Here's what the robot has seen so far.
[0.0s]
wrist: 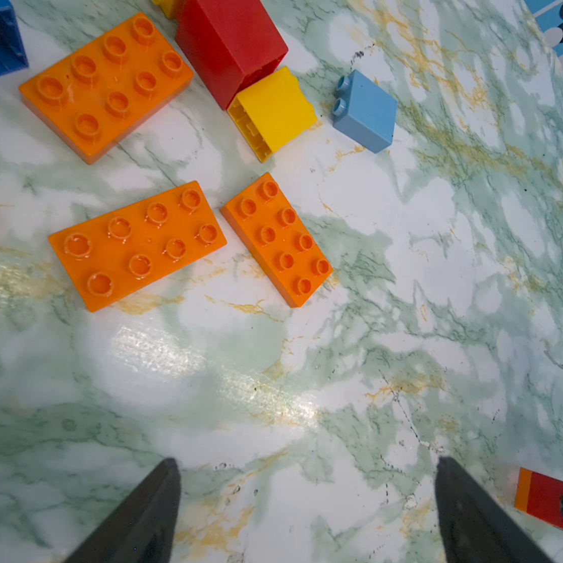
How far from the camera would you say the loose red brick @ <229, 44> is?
0.153 m
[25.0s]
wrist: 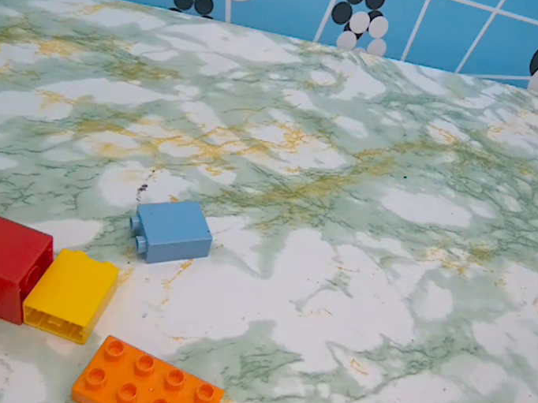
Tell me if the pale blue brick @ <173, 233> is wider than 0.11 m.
no
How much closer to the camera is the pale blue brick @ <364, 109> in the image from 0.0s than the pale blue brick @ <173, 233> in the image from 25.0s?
0.103 m
